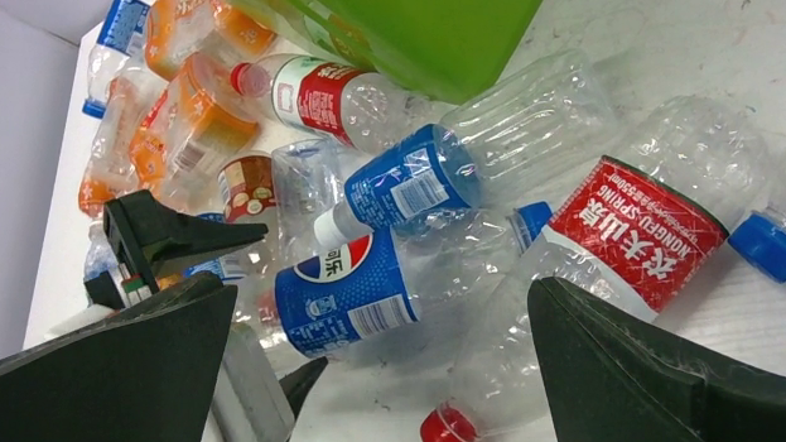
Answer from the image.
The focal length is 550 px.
The correct sideways move for the gripper to avoid the bottle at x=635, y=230 is to the left.
If the robot picked up the blue cap at x=761, y=243, it would carry it to the bottle by moving it to the left in the frame.
